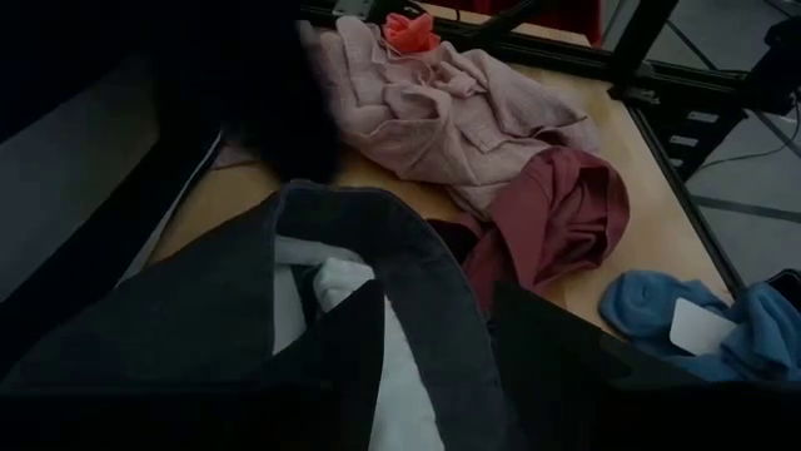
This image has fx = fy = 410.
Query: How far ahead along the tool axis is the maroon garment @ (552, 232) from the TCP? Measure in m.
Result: ~0.199 m
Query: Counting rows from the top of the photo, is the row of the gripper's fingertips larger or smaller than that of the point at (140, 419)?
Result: Smaller
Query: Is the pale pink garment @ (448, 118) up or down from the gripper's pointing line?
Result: Up
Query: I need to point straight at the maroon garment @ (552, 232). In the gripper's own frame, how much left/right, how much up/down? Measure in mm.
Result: Right 105 mm / down 54 mm
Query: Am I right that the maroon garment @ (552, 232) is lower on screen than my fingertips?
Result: No
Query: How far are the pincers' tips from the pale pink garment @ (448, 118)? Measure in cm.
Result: ~28.5 cm
